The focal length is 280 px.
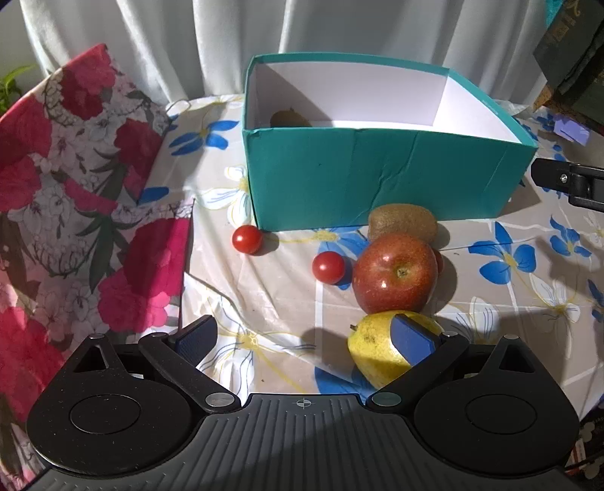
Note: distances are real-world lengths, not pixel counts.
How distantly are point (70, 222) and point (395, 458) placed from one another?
307 millimetres

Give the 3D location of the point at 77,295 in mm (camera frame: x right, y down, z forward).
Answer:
(-216, 45, 205)

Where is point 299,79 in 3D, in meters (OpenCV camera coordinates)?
(-0.004, -0.226, 0.328)

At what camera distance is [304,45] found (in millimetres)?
385

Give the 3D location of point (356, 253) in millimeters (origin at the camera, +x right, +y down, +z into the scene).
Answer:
(49, 4, 251)

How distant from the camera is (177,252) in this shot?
9.74 inches

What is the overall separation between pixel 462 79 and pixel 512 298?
0.968ft

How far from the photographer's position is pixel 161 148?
354 millimetres

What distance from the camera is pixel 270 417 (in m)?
0.055

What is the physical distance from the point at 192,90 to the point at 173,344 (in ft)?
1.664

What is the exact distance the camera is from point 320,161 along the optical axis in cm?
20.1

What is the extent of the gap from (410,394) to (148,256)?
0.842ft

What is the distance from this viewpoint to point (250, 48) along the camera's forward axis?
0.374 m

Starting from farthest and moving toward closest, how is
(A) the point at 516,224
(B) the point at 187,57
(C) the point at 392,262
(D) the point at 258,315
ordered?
(B) the point at 187,57 > (A) the point at 516,224 > (D) the point at 258,315 > (C) the point at 392,262

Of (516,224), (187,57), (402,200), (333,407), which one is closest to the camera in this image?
(333,407)

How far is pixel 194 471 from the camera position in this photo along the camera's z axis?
3.8 centimetres

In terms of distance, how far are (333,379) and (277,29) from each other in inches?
19.02

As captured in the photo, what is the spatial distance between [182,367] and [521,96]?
86.5 centimetres

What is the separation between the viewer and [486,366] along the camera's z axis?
0.064 m

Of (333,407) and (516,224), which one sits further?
(516,224)

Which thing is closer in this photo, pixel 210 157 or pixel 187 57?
pixel 210 157

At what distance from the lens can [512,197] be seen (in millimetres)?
310

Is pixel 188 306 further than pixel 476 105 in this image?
No
